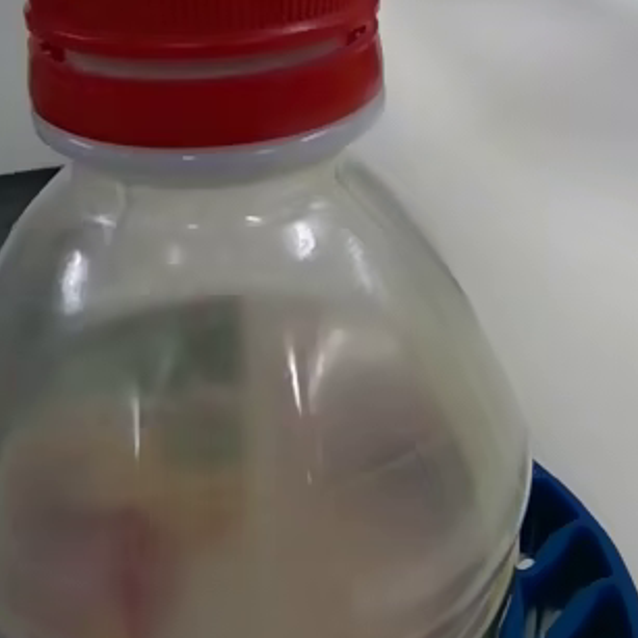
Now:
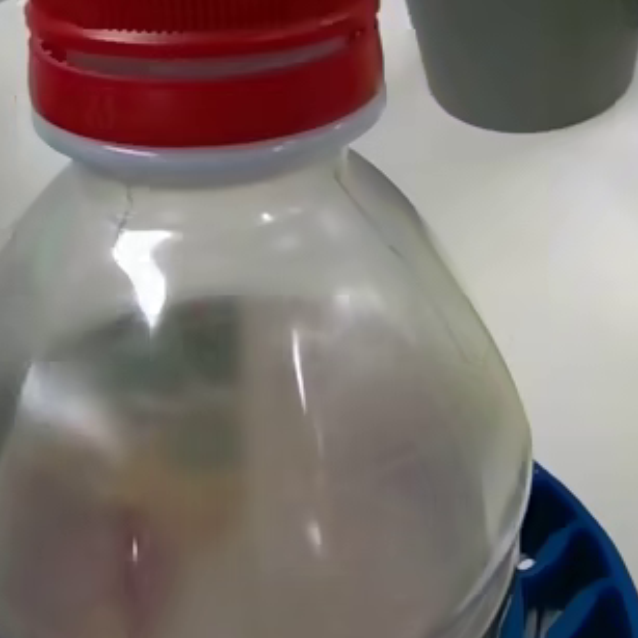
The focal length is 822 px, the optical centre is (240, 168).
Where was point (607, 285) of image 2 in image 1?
out of view
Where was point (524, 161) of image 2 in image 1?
out of view
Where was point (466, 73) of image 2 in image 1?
out of view
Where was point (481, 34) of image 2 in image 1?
out of view
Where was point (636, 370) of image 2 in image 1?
out of view
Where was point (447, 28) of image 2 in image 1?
out of view
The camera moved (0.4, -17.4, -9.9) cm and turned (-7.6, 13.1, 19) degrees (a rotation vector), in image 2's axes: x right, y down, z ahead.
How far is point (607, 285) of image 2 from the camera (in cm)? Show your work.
Match in image 1: out of view, so can't triangulate
Estimated depth ≈ 48.9 cm
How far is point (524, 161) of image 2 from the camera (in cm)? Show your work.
Match in image 1: out of view, so can't triangulate
Estimated depth ≈ 58.3 cm
